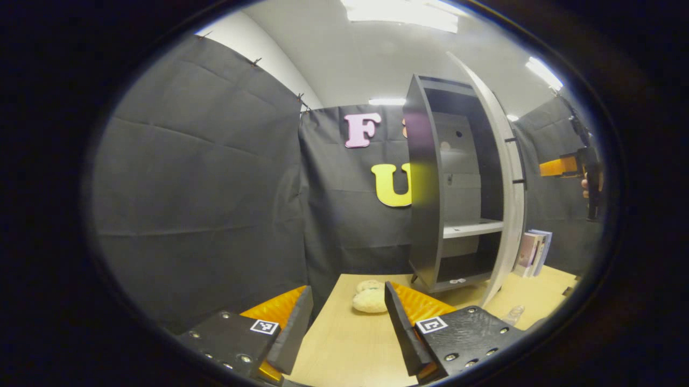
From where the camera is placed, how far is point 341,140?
1.228 m

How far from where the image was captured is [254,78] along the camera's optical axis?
69.8 centimetres

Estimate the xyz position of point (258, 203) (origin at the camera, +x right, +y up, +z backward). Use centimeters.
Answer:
(-42.5, -5.3, -78.4)

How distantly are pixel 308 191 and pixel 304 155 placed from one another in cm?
32.0

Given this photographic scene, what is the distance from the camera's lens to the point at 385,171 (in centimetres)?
111.7

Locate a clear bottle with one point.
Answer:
(514,314)

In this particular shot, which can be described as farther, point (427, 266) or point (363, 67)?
point (363, 67)

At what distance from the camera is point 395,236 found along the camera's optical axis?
1.019 m

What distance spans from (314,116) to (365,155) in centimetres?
61.0

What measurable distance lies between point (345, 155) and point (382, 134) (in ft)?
1.160

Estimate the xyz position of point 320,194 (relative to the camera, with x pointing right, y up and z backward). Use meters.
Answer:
(-0.151, -0.001, -1.114)

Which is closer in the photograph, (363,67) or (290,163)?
(290,163)

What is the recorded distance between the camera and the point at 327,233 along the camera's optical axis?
1066 mm

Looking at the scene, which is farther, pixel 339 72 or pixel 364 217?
pixel 339 72

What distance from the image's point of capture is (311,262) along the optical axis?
106.0cm

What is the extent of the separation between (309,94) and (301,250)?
2.771 metres

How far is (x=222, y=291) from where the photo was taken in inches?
18.13

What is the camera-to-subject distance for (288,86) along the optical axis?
1.754m

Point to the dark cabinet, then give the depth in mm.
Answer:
(426, 193), 575 mm
